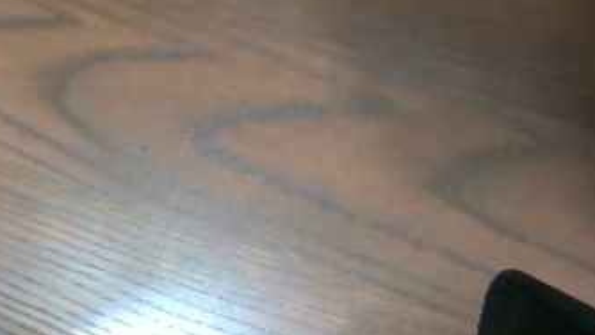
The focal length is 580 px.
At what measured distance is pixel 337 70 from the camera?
33.3cm

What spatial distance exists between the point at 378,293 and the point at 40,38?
0.819 ft

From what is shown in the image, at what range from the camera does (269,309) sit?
326 millimetres

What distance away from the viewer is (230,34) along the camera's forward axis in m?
0.335

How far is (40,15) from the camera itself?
13.32 inches

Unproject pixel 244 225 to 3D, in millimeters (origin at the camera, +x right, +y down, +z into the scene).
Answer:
(-31, 32, 329)

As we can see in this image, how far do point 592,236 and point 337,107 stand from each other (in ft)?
0.469

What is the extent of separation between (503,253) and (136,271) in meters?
0.198

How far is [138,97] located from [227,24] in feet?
0.226

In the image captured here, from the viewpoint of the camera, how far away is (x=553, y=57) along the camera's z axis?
332 mm

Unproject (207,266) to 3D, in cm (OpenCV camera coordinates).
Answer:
(-5.2, 5.5, 32.8)

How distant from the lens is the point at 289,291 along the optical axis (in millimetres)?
327

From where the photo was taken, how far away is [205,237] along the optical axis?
0.329m

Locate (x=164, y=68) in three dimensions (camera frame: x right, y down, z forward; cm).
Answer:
(-8.0, -5.9, 33.5)

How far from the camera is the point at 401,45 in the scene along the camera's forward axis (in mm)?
333

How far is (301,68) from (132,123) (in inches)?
4.12

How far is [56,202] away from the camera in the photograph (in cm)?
33.2

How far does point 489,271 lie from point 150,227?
0.183 metres
